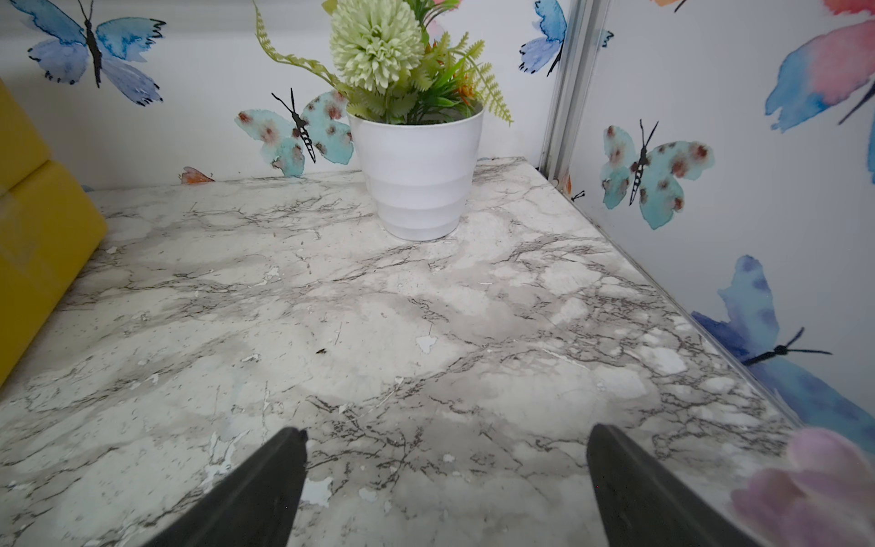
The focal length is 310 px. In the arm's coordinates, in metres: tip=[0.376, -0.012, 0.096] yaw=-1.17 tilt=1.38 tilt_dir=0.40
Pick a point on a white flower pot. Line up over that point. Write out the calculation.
White flower pot: at (417, 162)
Where the gripper would land: (437, 536)
Error right in the image ≈ -0.021 m
Error up in the image ≈ 0.213 m
Image right, in the arm's axes = (cos(yaw), sin(yaw)) = (cos(-1.17), sin(-1.17)) = (0.390, -0.921)
Image up, in the arm's axes = (-sin(yaw), cos(yaw)) = (0.921, 0.390)
Move = error right · image right + error up · image up = -0.021 · (0.390, -0.921) + 0.213 · (0.921, 0.390) = (0.188, 0.102) m
Target = tip + move = (0.376, -0.012) + (0.188, 0.102) = (0.564, 0.090) m
Distance to move = √(0.188² + 0.102²) = 0.214 m
Already lined up (within 0.02 m)? 0.214 ≥ 0.02, so no
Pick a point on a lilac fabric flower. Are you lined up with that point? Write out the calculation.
Lilac fabric flower: at (794, 494)
Where the gripper would land: (437, 536)
Error right in the image ≈ 0.096 m
Error up in the image ≈ -0.011 m, ignoring height (the point only appears above the landing spot because of the viewpoint)
Image right, in the arm's axes = (cos(yaw), sin(yaw)) = (cos(-1.17), sin(-1.17)) = (0.390, -0.921)
Image up, in the arm's axes = (-sin(yaw), cos(yaw)) = (0.921, 0.390)
Move = error right · image right + error up · image up = 0.096 · (0.390, -0.921) + (-0.011) · (0.921, 0.390) = (0.027, -0.093) m
Target = tip + move = (0.376, -0.012) + (0.027, -0.093) = (0.403, -0.105) m
Distance to move = √(0.027² + (-0.093)²) = 0.097 m
Lined up (within 0.02 m)? 0.097 ≥ 0.02, so no
